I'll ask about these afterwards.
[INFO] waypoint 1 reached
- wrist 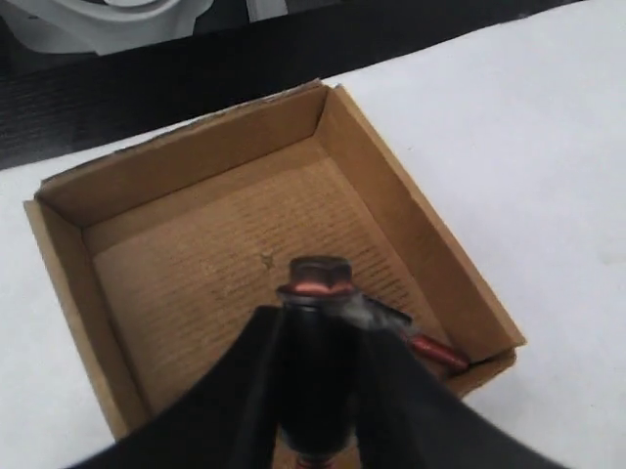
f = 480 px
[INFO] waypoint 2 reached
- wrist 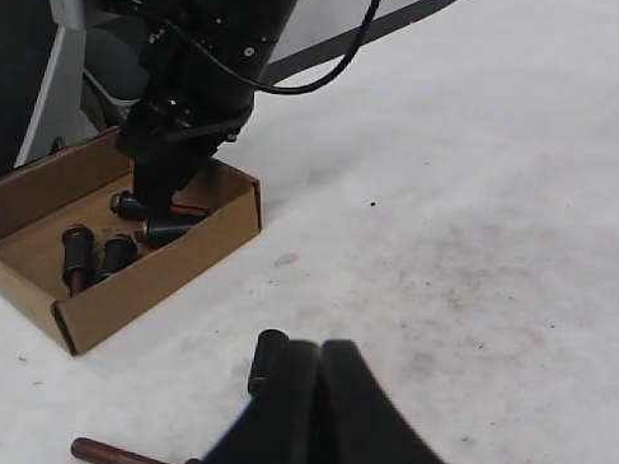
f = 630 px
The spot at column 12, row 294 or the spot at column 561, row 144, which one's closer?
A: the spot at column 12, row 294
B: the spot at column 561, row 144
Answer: A
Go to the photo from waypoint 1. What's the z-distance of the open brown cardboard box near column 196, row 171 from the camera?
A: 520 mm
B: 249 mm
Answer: B
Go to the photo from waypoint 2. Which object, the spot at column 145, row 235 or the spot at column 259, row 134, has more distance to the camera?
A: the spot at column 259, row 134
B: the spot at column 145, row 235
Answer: A
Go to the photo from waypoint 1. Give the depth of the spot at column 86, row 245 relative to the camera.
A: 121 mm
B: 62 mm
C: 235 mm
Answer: C
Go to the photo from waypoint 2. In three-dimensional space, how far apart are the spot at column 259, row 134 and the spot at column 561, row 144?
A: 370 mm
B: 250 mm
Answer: B
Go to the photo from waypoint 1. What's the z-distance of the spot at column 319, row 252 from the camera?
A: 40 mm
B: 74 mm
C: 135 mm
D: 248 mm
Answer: D
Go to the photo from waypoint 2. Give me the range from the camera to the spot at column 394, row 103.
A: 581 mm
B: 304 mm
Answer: A
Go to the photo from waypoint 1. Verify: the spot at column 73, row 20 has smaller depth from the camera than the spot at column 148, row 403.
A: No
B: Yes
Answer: A
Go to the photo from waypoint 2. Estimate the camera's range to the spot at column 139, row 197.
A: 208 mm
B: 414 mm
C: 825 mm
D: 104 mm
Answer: B
